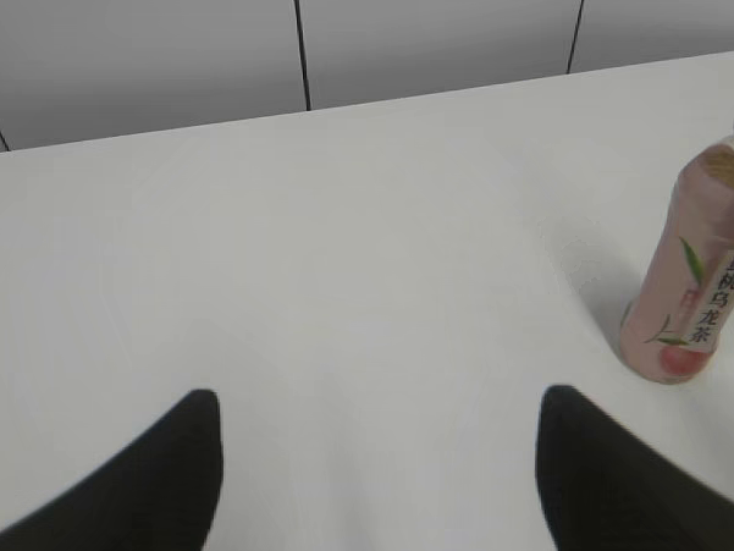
Report the depth value at pixel (644, 246).
Answer:
441 mm.
Report the depth value at pixel (717, 98).
Answer:
581 mm.
Report the depth value at pixel (327, 281).
Answer:
424 mm.
